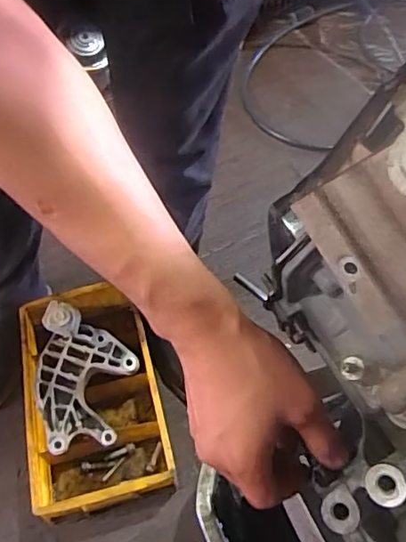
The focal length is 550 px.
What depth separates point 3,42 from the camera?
308 mm

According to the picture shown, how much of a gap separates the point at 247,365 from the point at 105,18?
0.37 metres

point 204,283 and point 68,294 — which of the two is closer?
point 204,283

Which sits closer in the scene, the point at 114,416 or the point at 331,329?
the point at 331,329

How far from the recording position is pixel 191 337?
33.3cm

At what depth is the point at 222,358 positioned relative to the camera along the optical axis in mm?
333

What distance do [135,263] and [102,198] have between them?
43 mm

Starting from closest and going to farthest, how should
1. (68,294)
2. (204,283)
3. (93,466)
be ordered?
(204,283)
(93,466)
(68,294)

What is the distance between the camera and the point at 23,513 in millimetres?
827

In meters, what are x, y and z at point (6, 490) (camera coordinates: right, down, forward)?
(-0.300, 0.331, 0.848)

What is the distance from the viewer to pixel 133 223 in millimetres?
327

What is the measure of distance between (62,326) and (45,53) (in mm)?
550

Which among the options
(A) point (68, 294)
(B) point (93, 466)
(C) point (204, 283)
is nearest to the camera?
(C) point (204, 283)

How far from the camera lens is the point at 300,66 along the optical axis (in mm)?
1369

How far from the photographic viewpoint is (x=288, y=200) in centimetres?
34.3

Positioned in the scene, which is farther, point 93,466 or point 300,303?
point 93,466

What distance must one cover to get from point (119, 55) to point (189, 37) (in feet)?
0.23

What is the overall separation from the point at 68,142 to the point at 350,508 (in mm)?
254

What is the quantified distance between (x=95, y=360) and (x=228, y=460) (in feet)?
1.79

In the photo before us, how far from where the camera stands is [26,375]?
2.844ft

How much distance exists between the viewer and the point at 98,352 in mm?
862

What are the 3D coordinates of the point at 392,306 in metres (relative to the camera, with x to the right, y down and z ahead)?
(0.087, 0.015, 0.258)

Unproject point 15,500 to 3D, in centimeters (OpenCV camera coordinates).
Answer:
(-28.3, 34.1, 83.9)
